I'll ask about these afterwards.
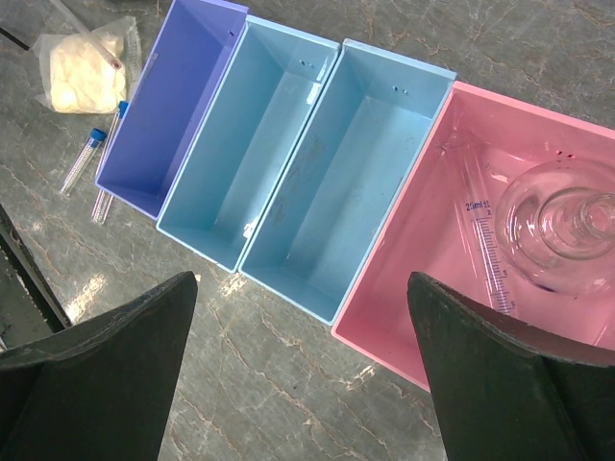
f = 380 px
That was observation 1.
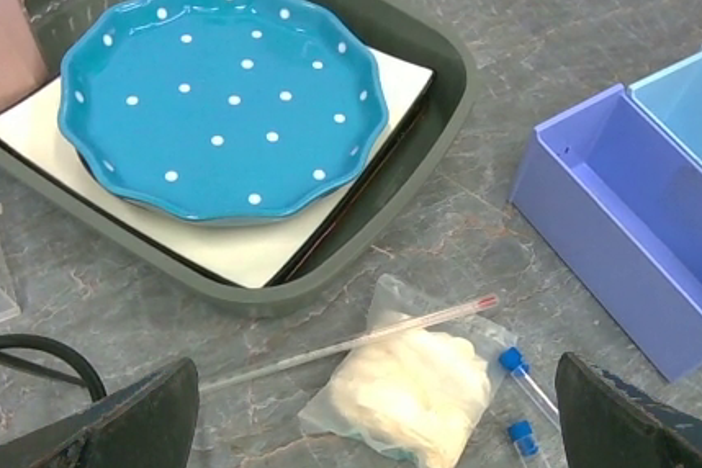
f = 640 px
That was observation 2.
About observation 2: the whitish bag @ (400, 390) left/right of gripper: right
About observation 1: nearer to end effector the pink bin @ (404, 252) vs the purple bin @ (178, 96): the pink bin
